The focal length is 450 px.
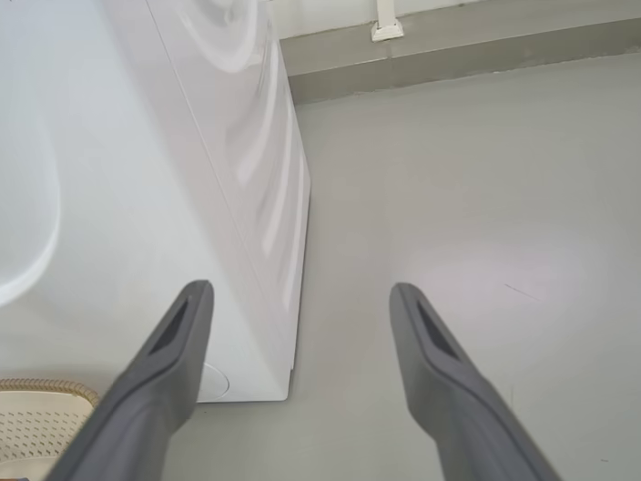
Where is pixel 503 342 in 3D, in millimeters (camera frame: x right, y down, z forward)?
(204, 114, 525)

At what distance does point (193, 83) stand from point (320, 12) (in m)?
0.889

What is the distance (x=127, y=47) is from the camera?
0.237m

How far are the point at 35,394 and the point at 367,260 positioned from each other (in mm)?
434

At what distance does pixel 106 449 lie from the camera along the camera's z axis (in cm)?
6.4

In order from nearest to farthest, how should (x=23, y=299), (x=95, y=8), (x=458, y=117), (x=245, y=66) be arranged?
(x=95, y=8), (x=23, y=299), (x=245, y=66), (x=458, y=117)

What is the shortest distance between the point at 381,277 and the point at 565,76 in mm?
626

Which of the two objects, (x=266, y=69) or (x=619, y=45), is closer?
(x=266, y=69)

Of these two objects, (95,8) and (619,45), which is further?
(619,45)

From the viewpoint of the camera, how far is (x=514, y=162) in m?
0.752

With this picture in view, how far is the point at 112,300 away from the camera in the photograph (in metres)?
0.381

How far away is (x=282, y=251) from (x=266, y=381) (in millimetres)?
147

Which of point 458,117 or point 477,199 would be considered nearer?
point 477,199

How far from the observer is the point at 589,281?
0.563 m

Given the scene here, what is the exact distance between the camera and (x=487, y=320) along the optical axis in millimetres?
550

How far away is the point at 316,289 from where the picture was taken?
2.074 feet

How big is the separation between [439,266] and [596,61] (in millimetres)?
645

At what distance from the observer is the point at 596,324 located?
521 millimetres

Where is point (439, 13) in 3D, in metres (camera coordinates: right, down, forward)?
(0.291, -0.555, 1.103)

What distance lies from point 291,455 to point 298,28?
981 millimetres

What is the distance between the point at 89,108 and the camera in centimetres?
25.4

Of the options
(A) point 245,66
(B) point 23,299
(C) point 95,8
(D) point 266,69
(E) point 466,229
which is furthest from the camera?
(E) point 466,229

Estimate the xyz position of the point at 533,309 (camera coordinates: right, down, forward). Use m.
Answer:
(0.248, 0.080, 0.551)
